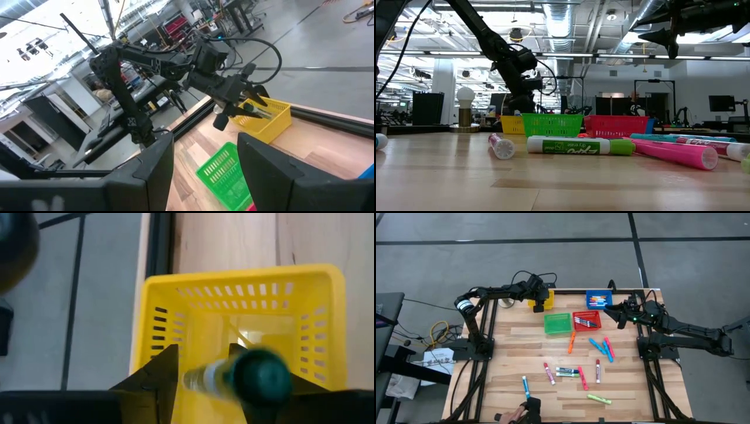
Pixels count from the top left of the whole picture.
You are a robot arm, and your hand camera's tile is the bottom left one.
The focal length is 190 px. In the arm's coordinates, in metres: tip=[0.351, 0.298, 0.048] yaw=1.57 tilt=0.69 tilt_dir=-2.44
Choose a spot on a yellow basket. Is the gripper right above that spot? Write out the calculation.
Yellow basket: pixel (245, 277)
Going straight down, the gripper lands at: (231, 352)
Error right in the picture ≈ 0.025 m
Error up in the picture ≈ 0.041 m
Picture right, in the arm's axes = (cos(yaw), sin(yaw)) = (cos(1.57), sin(1.57)) = (0.001, 1.000)
Picture up, in the arm's axes = (-sin(yaw), cos(yaw)) = (-1.000, 0.001)
Move = error right × picture right + error up × picture up = 0.025 × (0.001, 1.000) + 0.041 × (-1.000, 0.001) = (-0.041, 0.025) m
Target = tip + move = (0.351, 0.298) + (-0.041, 0.025) = (0.310, 0.323) m
Distance to move = √((-0.041)² + 0.025²) = 0.048 m
Lined up (within 0.02 m)? 0.048 ≥ 0.02, so no
